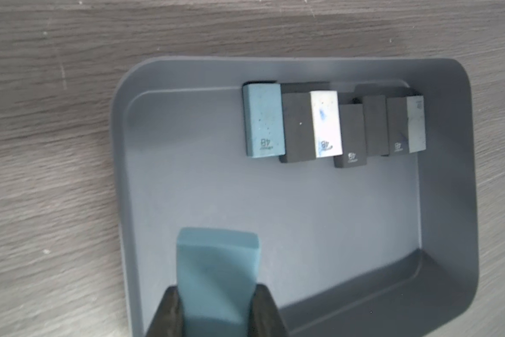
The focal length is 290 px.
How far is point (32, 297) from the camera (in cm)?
14.9
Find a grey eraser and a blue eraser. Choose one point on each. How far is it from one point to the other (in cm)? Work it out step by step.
Grey eraser: pixel (351, 112), depth ≈ 22.0 cm
Blue eraser: pixel (219, 255), depth ≈ 7.5 cm
Offset across the image ≈ 11.5 cm
Depth offset = 22.0 − 7.5 = 14.5 cm
Total distance = √(offset across the image² + depth offset²) = √(11.5² + 14.5²) = 18.5 cm
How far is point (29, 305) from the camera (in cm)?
14.9
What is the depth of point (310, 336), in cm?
20.2
